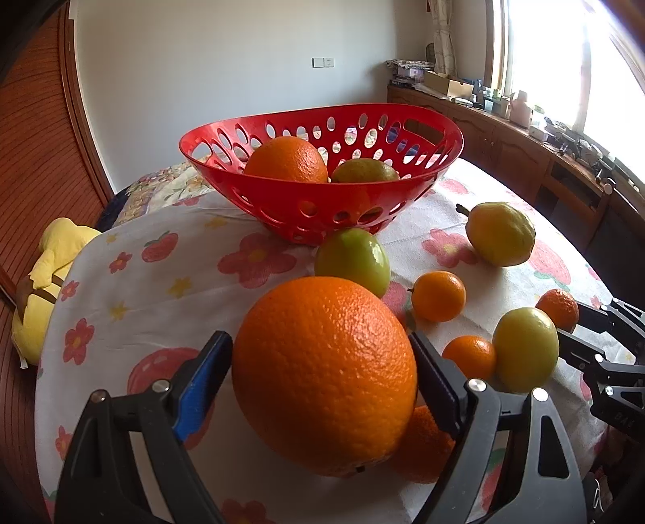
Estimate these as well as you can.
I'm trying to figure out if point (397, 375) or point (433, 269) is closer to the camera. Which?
point (397, 375)
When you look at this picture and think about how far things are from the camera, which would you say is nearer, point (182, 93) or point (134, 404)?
point (134, 404)
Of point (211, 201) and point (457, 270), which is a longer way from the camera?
point (211, 201)
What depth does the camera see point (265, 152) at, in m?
around 0.190 metres
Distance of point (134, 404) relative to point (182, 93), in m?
around 2.027 metres
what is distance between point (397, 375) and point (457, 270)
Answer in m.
around 0.151 metres
